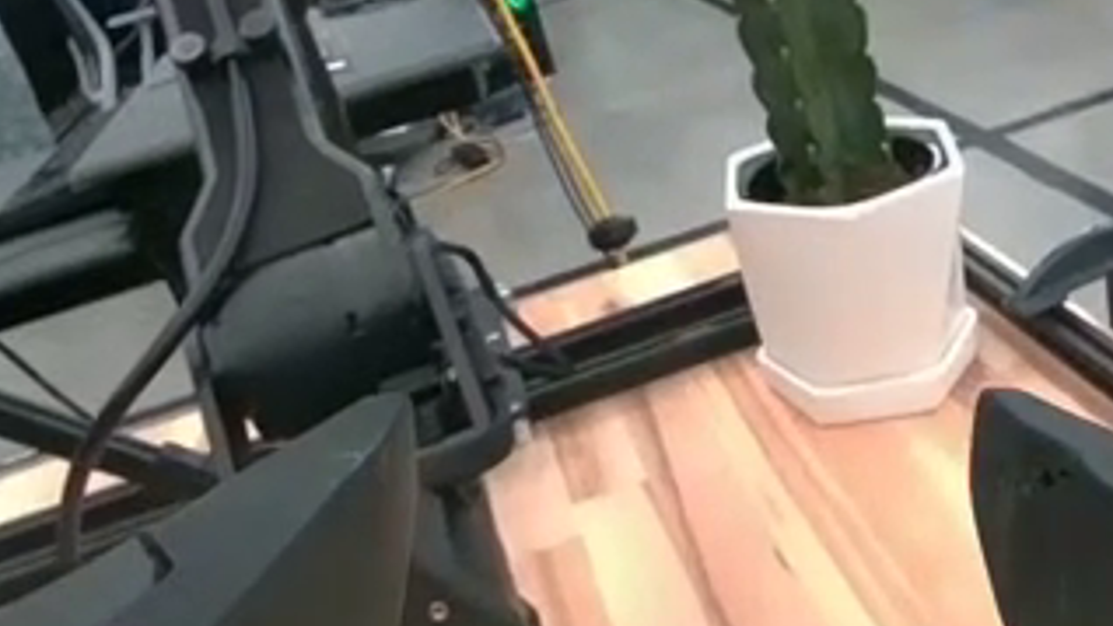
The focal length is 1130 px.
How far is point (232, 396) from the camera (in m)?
0.315
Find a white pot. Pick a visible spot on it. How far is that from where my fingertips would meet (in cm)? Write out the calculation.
Where the fingertips would meet: at (702, 437), depth ≈ 10.9 cm
White pot: at (855, 278), depth ≈ 60.5 cm
Ahead = object depth − fingertip depth = 60.5 − 10.9 = 49.6 cm
Right of the fingertips ≈ 13.0 cm
Down from the fingertips ≈ 0.0 cm
Distance = √(ahead² + right² + down²) = √(49.6² + 13.0² + 0.0²) = 51.3 cm
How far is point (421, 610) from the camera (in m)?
0.264
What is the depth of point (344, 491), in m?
0.081
